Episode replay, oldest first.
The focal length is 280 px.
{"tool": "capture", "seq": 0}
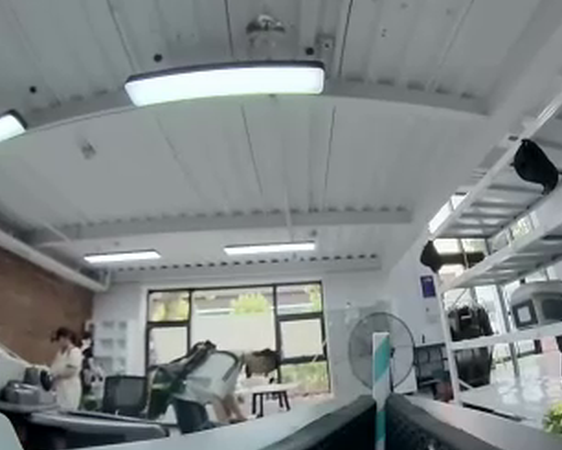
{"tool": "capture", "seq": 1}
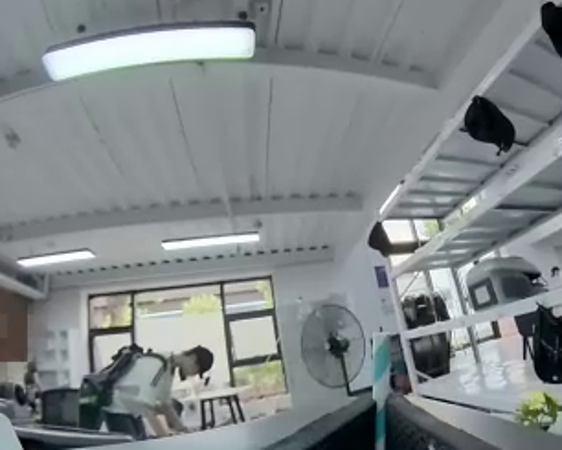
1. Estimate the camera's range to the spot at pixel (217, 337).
467 centimetres
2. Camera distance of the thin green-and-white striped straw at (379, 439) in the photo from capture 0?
8 centimetres
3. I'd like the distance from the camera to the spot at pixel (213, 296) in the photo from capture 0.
536 centimetres
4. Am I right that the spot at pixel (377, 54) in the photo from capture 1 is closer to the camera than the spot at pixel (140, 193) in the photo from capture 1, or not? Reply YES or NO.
YES
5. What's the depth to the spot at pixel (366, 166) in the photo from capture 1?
301 centimetres
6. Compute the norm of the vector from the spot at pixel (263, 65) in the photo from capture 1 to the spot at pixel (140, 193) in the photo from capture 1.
214 centimetres
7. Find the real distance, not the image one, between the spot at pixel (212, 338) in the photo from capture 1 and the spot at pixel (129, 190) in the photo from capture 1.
278 centimetres
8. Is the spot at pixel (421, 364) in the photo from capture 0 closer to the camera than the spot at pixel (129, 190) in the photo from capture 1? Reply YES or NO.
NO
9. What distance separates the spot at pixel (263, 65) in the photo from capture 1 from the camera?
172 centimetres
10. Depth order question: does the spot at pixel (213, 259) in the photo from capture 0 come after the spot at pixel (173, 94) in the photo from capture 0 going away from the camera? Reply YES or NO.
YES
